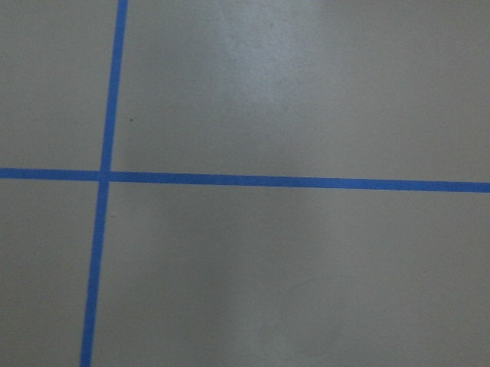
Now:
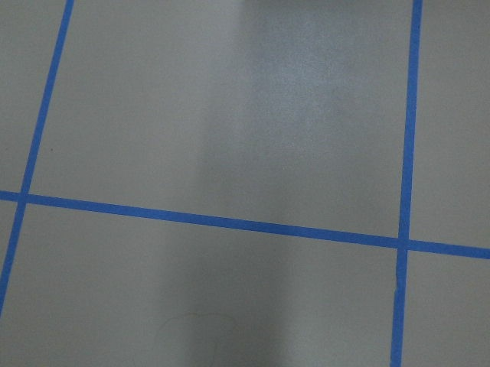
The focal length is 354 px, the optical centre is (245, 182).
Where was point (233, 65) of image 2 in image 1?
[320, 21]
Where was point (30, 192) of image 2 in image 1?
[112, 169]
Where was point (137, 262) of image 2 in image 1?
[247, 233]
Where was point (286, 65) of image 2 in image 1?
[375, 20]
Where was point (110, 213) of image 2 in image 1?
[210, 184]
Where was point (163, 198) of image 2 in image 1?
[266, 164]
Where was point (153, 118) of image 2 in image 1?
[243, 80]
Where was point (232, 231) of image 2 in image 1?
[343, 191]
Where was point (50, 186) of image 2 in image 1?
[136, 161]
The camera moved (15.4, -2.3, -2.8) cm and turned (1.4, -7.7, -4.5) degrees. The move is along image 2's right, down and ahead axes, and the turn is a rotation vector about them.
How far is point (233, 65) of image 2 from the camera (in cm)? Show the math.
Match in image 1: (320, 21)
Lens distortion: small
Corrected for the turn = (320, 21) rotated by (-1.4, 7.7, 4.5) degrees = (383, 33)
Shift in x = 383 - 233 = 150 px
Pixels from centre = 383 - 245 = 138 px
Depth = (focal length * move right - pixels from centre * move ahead) / shift = (354 * 15.4 - 138 * (-2.8)) / 150 = (5451.6 - (-386.4)) / 150 = 5838 / 150 = 38.9 cm
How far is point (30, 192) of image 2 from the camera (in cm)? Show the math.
Match in image 1: (112, 169)
Lens distortion: small
Corrected for the turn = (112, 169) rotated by (-1.4, 7.7, 4.5) degrees = (165, 170)
Shift in x = 165 - 30 = 135 px
Pixels from centre = 165 - 245 = -80 px
Depth = (focal length * move right - pixels from centre * move ahead) / shift = (354 * 15.4 - (-80) * (-2.8)) / 135 = (5451.6 - 224) / 135 = 5227.6 / 135 = 38.7 cm
